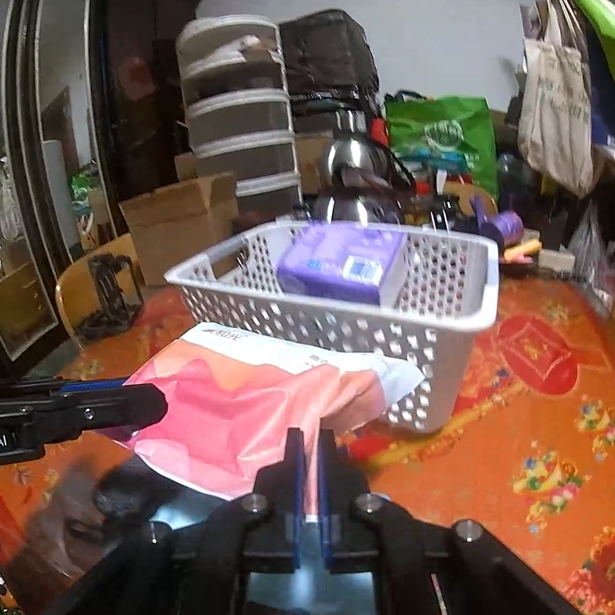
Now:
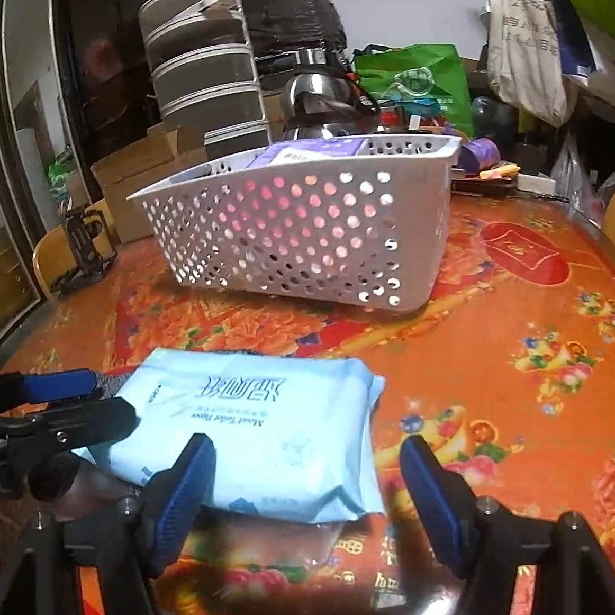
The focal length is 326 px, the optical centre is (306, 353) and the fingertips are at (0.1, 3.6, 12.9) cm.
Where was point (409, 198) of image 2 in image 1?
[449, 357]
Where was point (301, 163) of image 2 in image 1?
[356, 308]
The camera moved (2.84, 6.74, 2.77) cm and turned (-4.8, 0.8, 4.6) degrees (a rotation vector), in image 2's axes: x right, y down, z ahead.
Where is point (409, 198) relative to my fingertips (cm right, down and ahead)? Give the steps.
In image 1: (449, 357)
Lens distortion: too large to triangulate
Estimated depth ~ 16.7 cm
Right of the camera ~ 6.0 cm
Down from the camera ~ -9.0 cm
Offset = (right, down, depth) - fingertips = (6.0, -9.0, 16.7) - (0.1, 3.6, 12.9) = (5.9, -12.6, 3.8) cm
Between the fingers? no
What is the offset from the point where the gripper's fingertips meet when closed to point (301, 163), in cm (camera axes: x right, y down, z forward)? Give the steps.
In image 1: (356, 308)
Lens distortion: too large to triangulate
Estimated depth ~ 17.2 cm
Right of the camera ~ -0.3 cm
Down from the camera ~ -11.4 cm
Offset = (right, down, depth) - fingertips = (-0.3, -11.4, 17.2) - (0.1, 3.6, 12.9) = (-0.4, -15.0, 4.3) cm
Between the fingers? no
